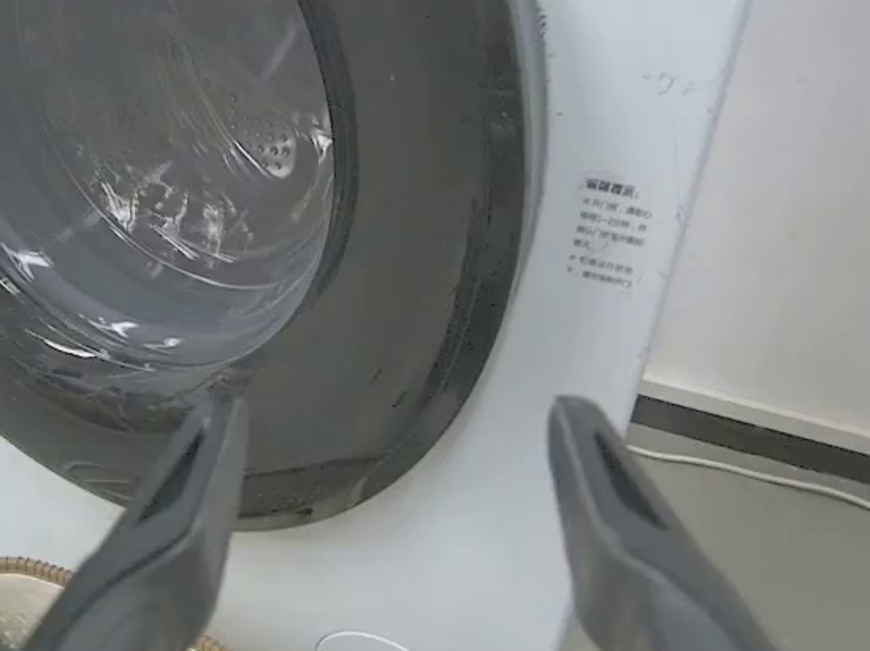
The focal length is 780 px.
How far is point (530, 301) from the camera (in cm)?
36.7
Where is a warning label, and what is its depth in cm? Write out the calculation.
Location: (610, 233)
Endpoints: (600, 283), (622, 182)
Size in pixels = sqrt((622 - 600)^2 + (283 - 182)^2) = 103 px
Physical size ≈ 4.5 cm
Depth = focal length * physical size / size in pixels = 780 * 4.5 / 103 = 34.1 cm
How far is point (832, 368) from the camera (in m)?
0.872
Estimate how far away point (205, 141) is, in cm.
44.2
